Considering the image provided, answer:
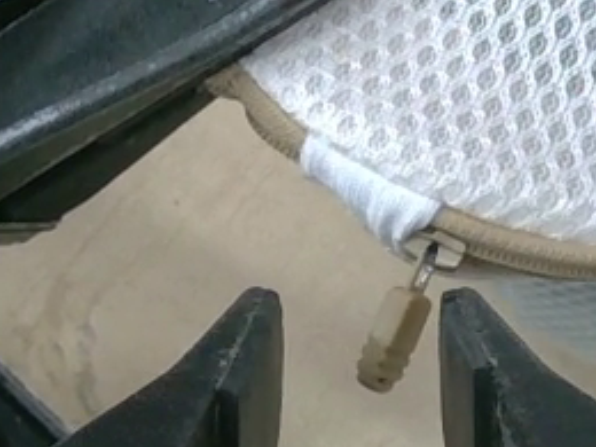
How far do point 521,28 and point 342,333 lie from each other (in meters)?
0.205

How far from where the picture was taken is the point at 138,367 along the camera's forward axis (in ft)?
1.286

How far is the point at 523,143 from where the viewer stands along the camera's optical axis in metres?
0.145

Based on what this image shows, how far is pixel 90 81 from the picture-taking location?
15.4 cm

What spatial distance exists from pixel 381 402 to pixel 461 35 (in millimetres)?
199

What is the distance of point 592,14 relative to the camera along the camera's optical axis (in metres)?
0.149

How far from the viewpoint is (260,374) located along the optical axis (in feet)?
0.383

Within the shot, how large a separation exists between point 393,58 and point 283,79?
0.017 meters

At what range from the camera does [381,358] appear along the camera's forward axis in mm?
146

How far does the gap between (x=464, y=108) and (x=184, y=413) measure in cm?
7.1

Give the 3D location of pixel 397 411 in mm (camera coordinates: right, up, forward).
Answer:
(33, -61, 325)

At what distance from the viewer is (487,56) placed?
149 millimetres

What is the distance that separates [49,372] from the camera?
42.0cm

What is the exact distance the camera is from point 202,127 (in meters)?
0.393

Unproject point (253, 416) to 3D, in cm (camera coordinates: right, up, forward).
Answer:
(-0.5, -2.1, 10.9)

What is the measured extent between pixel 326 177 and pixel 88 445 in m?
0.072

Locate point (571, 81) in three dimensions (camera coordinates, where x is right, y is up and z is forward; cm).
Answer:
(4.2, 2.1, 14.8)
